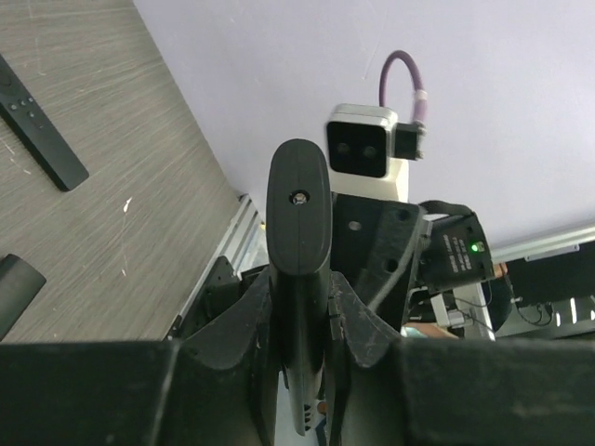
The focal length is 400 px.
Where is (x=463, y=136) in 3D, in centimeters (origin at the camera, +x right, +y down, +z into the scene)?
(30.5, -16.0, 72.9)

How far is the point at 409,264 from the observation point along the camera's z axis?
0.784 feet

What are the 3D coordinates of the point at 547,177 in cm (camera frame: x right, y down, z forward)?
(47.5, -8.8, 74.7)

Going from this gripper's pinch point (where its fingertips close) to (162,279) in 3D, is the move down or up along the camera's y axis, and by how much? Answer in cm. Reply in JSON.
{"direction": "down", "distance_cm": 5.4}

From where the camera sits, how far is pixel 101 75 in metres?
0.530

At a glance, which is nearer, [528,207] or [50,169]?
[50,169]

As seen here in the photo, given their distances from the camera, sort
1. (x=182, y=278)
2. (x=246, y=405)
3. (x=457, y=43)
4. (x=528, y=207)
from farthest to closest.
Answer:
(x=528, y=207), (x=457, y=43), (x=182, y=278), (x=246, y=405)

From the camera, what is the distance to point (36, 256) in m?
0.373

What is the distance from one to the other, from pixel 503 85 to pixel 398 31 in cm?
20.5

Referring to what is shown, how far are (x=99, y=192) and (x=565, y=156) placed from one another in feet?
2.537

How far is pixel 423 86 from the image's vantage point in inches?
27.41

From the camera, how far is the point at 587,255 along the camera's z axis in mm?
892

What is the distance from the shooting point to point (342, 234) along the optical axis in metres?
0.251

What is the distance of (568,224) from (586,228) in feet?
0.102

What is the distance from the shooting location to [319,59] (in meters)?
0.693

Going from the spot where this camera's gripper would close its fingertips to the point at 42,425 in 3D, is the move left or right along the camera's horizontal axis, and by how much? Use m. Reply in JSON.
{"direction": "left", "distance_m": 0.020}

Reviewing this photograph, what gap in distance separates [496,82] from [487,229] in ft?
0.968

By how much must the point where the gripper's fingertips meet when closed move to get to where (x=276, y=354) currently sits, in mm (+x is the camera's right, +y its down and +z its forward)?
(-6, 16, -43)

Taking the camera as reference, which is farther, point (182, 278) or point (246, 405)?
point (182, 278)

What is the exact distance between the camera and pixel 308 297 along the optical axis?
0.089 metres

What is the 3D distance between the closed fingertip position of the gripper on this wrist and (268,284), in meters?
0.032

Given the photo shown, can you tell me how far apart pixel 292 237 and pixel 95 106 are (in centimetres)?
50.6

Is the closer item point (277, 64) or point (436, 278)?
point (436, 278)

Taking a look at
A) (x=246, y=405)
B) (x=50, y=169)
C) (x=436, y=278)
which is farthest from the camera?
(x=50, y=169)

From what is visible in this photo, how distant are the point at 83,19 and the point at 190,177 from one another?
25.7cm

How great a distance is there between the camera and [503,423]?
0.030 metres

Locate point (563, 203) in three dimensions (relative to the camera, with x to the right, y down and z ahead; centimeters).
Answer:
(52.2, -3.7, 76.9)
